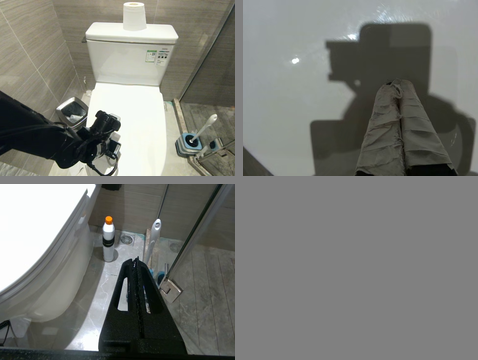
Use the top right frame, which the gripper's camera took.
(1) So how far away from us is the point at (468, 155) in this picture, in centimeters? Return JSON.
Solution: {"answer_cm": 16.0}
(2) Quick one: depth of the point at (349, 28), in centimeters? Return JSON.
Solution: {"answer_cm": 14.7}
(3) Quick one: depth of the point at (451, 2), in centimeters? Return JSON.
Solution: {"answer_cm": 13.6}
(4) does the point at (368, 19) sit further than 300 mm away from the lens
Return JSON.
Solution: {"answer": false}
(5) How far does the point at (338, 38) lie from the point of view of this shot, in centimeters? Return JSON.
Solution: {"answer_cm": 14.8}
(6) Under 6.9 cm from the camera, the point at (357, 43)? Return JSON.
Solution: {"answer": false}
